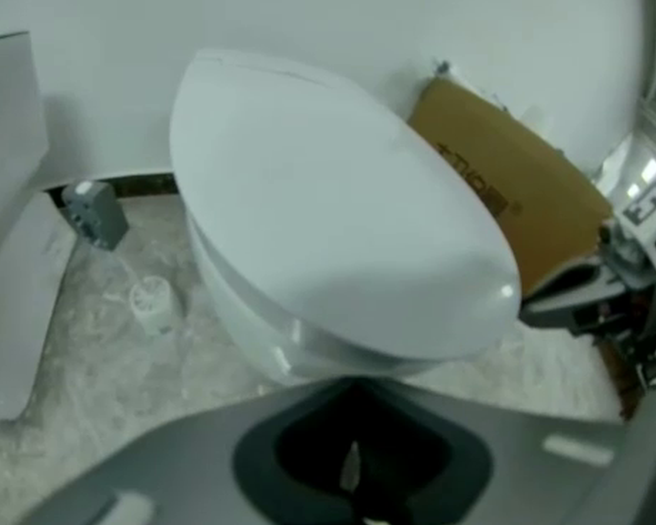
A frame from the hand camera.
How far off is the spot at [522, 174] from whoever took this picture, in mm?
I'd say 409 mm.

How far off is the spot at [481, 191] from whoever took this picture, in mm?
I'd say 523 mm.

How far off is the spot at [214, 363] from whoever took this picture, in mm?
I'd say 463 mm.

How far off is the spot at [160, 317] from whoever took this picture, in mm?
I'd say 424 mm.

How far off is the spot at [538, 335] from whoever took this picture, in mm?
I'd say 877 mm.

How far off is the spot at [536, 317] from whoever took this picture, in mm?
I'd say 134 mm.

